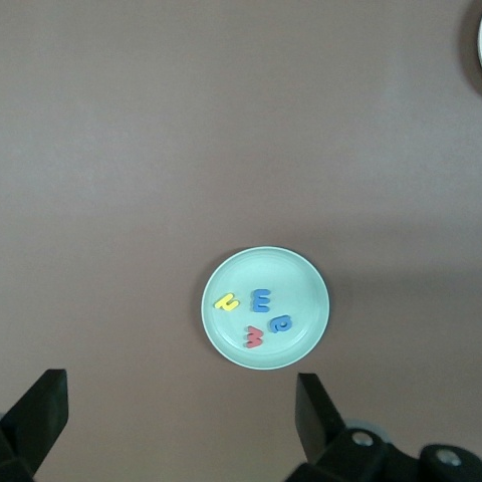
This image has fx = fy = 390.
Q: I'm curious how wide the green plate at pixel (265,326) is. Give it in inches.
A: 7.8 in.
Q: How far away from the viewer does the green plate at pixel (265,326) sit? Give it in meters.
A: 0.631 m.
